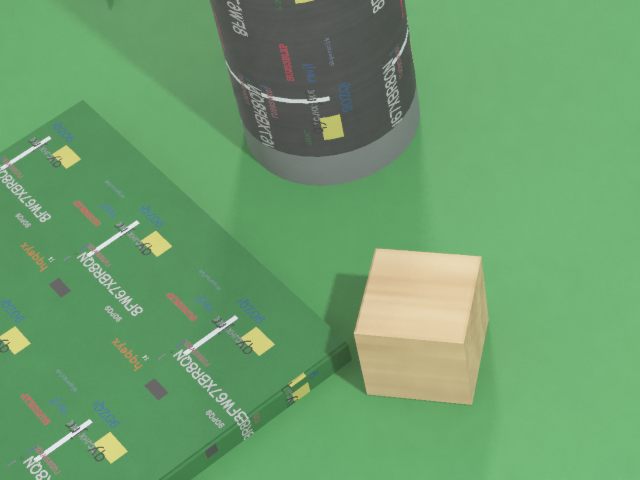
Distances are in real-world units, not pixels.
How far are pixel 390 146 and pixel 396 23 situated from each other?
0.160 ft

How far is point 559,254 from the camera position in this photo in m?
0.545

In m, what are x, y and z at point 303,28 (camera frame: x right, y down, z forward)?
(-0.005, -0.066, 0.523)

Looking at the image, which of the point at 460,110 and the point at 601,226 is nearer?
the point at 601,226

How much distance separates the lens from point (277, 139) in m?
0.568

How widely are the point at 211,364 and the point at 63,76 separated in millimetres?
163

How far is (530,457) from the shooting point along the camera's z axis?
497mm

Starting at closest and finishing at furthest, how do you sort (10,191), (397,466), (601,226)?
(397,466) → (601,226) → (10,191)

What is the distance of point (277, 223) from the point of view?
22.51 inches

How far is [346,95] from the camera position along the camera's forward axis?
0.548 meters

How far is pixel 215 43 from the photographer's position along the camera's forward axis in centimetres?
63.5

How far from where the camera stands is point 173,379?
52.4 centimetres

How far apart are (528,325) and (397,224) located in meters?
0.062

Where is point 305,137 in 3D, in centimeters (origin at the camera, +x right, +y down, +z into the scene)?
(-0.5, -3.4, 56.2)

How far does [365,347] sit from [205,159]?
126mm

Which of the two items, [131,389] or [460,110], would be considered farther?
[460,110]

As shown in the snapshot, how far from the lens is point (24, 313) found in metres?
0.550
